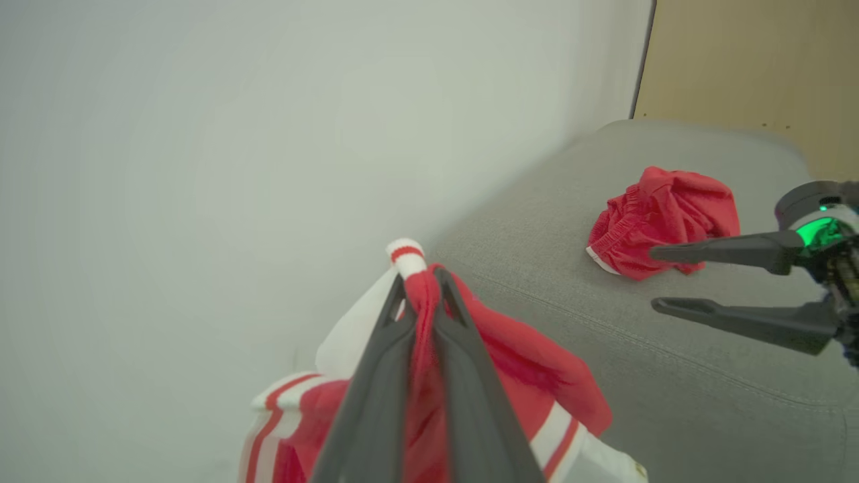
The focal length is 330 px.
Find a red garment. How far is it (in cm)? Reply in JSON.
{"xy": [675, 208], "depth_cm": 32.4}
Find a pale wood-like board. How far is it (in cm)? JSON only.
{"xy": [753, 62], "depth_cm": 103.2}
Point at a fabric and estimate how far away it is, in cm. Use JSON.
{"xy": [729, 404], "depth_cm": 29.1}
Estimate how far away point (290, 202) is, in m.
0.43
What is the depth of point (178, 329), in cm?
36.9
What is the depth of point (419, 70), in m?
0.52
